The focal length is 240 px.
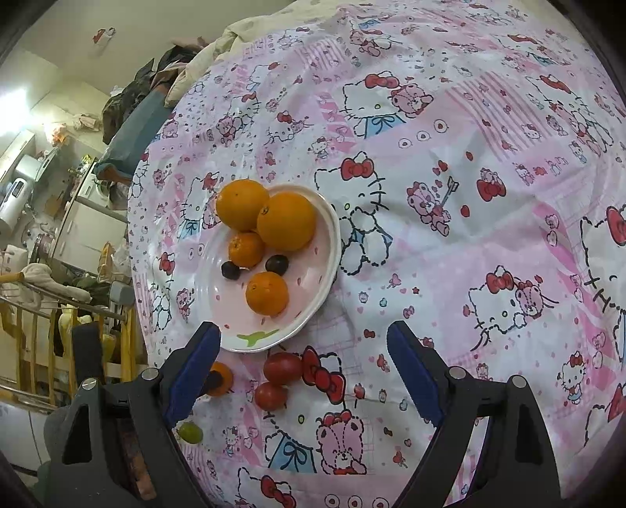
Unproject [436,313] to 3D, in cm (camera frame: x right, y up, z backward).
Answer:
(9.9, -4.0, -15.8)

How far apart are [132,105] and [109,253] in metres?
1.59

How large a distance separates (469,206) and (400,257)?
3.12 inches

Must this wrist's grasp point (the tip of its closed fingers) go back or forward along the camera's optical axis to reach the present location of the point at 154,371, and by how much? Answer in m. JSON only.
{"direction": "back", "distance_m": 0.060}

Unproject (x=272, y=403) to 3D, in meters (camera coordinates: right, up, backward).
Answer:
(-0.028, -0.133, -0.194)

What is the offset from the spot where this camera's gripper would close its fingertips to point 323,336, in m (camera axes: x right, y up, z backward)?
(0.017, -0.031, -0.079)

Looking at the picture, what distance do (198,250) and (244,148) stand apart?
186mm

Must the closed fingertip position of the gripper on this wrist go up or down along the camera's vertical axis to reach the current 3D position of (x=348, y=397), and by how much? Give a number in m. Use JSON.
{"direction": "down", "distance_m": 0.078}

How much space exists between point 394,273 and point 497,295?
90mm

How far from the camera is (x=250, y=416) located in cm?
21.7

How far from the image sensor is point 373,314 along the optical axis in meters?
0.18

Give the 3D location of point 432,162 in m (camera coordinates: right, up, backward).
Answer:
(0.119, 0.090, -0.187)

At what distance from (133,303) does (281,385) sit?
1.96m

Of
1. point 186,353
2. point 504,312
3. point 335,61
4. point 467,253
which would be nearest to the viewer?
point 186,353

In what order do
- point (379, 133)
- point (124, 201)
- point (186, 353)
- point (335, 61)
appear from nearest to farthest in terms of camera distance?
point (186, 353) < point (379, 133) < point (335, 61) < point (124, 201)

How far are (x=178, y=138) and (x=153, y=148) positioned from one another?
0.230ft

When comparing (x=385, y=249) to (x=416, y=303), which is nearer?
(x=416, y=303)

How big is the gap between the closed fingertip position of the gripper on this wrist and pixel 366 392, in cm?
9.2

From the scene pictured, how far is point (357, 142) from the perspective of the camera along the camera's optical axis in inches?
9.79

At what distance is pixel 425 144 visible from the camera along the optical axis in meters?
0.20

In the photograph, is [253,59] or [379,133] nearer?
[379,133]

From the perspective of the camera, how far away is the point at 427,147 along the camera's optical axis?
193 mm

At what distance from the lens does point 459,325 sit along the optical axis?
0.15 m

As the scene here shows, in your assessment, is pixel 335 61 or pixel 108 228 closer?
pixel 335 61

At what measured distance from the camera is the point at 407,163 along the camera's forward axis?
0.20m

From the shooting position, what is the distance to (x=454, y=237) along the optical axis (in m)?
0.17

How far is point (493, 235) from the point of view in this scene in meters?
0.15
